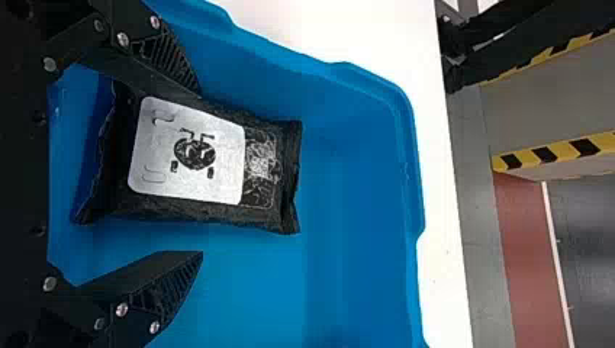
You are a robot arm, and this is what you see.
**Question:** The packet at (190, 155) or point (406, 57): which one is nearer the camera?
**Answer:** Looks like the packet at (190, 155).

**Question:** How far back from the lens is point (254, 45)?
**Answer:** The depth is 18.9cm.

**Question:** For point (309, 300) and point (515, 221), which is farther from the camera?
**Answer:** Point (515, 221) sits farther back.

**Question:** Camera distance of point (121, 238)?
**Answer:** The depth is 18.7cm.

